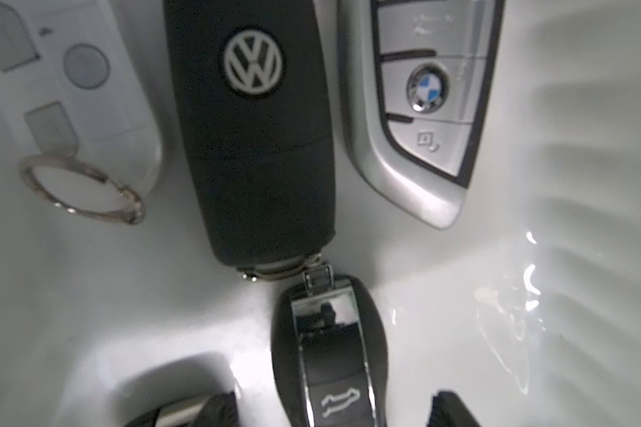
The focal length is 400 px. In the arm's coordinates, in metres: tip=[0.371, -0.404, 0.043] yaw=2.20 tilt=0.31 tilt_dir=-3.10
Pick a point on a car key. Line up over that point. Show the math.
Car key: pixel (332, 413)
Where the gripper would land: (327, 391)
Error right in the image ≈ 0.002 m
Error up in the image ≈ -0.006 m
Image right, in the arm's axes = (cos(yaw), sin(yaw)) = (cos(2.20), sin(2.20)) = (-0.589, 0.808)
Image up, in the arm's axes = (-sin(yaw), cos(yaw)) = (-0.808, -0.589)
Move = error right × image right + error up × image up = 0.002 × (-0.589, 0.808) + (-0.006) × (-0.808, -0.589) = (0.004, 0.005) m
Target = tip + move = (0.371, -0.404) + (0.004, 0.005) = (0.375, -0.399) m
Length of the move = √(0.004² + 0.005²) = 0.006 m
Lined up before moving (within 0.02 m)? 0.006 < 0.02, so yes
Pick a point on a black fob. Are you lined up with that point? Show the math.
Black fob: pixel (255, 117)
Where the gripper would land: (327, 391)
Error right in the image ≈ -0.015 m
Error up in the image ≈ 0.064 m
Image right, in the arm's axes = (cos(yaw), sin(yaw)) = (cos(2.20), sin(2.20)) = (-0.589, 0.808)
Image up, in the arm's axes = (-sin(yaw), cos(yaw)) = (-0.808, -0.589)
Move = error right × image right + error up × image up = -0.015 × (-0.589, 0.808) + 0.064 × (-0.808, -0.589) = (-0.043, -0.050) m
Target = tip + move = (0.371, -0.404) + (-0.043, -0.050) = (0.328, -0.454) m
Length of the move = √((-0.043)² + (-0.050)²) = 0.066 m
Lined up (within 0.02 m)? 0.066 ≥ 0.02, so no
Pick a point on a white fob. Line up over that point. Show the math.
White fob: pixel (57, 69)
Where the gripper would land: (327, 391)
Error right in the image ≈ -0.060 m
Error up in the image ≈ 0.074 m
Image right, in the arm's axes = (cos(yaw), sin(yaw)) = (cos(2.20), sin(2.20)) = (-0.589, 0.808)
Image up, in the arm's axes = (-sin(yaw), cos(yaw)) = (-0.808, -0.589)
Move = error right × image right + error up × image up = -0.060 × (-0.589, 0.808) + 0.074 × (-0.808, -0.589) = (-0.024, -0.092) m
Target = tip + move = (0.371, -0.404) + (-0.024, -0.092) = (0.347, -0.496) m
Length of the move = √((-0.024)² + (-0.092)²) = 0.095 m
Lined up before moving (within 0.02 m)? 0.095 ≥ 0.02, so no
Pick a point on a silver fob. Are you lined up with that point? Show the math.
Silver fob: pixel (427, 57)
Where the gripper would land: (327, 391)
Error right in the image ≈ 0.026 m
Error up in the image ≈ 0.076 m
Image right, in the arm's axes = (cos(yaw), sin(yaw)) = (cos(2.20), sin(2.20)) = (-0.589, 0.808)
Image up, in the arm's axes = (-sin(yaw), cos(yaw)) = (-0.808, -0.589)
Move = error right × image right + error up × image up = 0.026 × (-0.589, 0.808) + 0.076 × (-0.808, -0.589) = (-0.077, -0.024) m
Target = tip + move = (0.371, -0.404) + (-0.077, -0.024) = (0.294, -0.428) m
Length of the move = √((-0.077)² + (-0.024)²) = 0.081 m
Lined up (within 0.02 m)? 0.081 ≥ 0.02, so no
